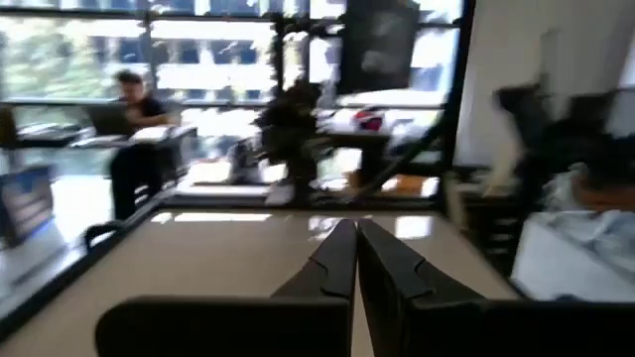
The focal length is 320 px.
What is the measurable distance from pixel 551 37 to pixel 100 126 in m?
3.692

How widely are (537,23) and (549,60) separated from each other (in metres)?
0.348

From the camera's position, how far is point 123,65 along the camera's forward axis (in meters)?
3.273

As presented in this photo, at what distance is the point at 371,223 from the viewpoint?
0.101m

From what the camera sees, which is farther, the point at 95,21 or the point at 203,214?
the point at 95,21

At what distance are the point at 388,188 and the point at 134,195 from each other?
2160mm

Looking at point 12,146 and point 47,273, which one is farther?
point 47,273

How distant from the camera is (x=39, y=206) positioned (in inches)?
102.33

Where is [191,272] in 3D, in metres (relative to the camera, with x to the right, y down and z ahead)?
(-0.226, 0.159, 0.562)

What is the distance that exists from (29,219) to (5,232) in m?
0.159

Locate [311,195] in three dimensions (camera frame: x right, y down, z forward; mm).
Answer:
(-25, 37, 854)

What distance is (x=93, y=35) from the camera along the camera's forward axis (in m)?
3.181

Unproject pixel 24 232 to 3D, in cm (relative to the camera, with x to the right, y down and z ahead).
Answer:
(-227.4, 38.8, 244.0)

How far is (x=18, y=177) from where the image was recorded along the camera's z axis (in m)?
2.424

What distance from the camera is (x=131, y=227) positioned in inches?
27.44

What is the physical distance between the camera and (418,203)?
0.852 meters

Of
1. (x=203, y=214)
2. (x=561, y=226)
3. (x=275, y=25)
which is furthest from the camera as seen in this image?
(x=561, y=226)

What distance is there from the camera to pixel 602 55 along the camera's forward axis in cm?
279.9

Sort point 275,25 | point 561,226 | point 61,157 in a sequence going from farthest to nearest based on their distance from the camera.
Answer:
point 61,157, point 561,226, point 275,25

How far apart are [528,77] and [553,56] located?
0.259 meters

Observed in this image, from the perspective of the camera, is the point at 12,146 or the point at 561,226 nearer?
the point at 12,146

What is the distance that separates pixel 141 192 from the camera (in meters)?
2.418

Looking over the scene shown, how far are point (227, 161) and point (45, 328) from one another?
129.34 inches
